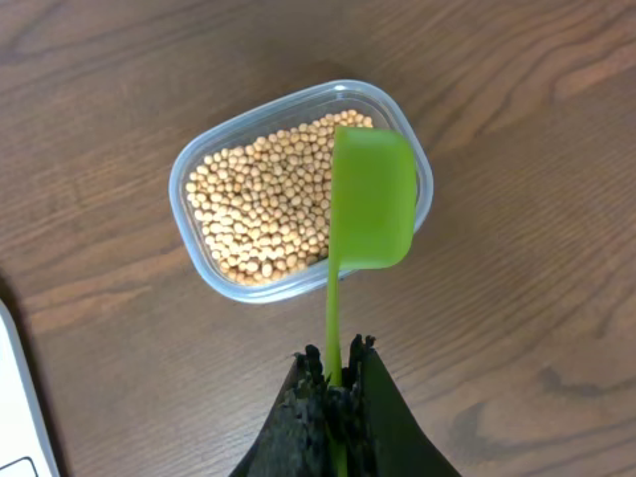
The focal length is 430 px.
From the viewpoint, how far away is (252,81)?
365 mm

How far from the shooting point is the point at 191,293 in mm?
330

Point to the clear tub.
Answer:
[190, 231]

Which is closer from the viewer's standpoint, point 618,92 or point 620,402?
point 620,402

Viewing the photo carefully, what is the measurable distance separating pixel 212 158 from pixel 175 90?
0.119 meters

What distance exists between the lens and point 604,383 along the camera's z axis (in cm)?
31.0

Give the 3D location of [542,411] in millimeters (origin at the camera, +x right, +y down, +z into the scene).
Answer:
(163, 125, 307)

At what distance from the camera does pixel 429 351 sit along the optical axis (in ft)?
1.042

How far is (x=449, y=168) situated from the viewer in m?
0.345

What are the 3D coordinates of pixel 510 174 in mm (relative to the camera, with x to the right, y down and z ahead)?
(156, -52, 343)

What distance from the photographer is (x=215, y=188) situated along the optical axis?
0.925 ft

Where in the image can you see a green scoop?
(371, 199)

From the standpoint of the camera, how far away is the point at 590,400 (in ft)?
1.010

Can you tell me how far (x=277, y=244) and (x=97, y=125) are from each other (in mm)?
204

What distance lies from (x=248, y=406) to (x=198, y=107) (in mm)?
241

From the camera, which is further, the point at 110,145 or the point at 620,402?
the point at 110,145

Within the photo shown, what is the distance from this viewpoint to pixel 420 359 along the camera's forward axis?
0.317 metres

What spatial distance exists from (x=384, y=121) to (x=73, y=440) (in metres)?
0.316

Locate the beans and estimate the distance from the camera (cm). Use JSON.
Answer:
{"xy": [264, 199], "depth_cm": 28.6}
